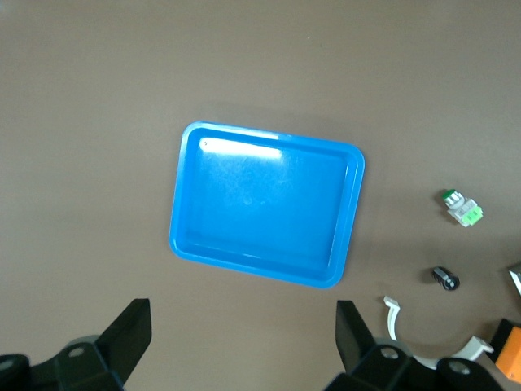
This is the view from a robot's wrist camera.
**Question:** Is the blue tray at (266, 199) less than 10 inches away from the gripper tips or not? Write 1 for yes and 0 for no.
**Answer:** 0

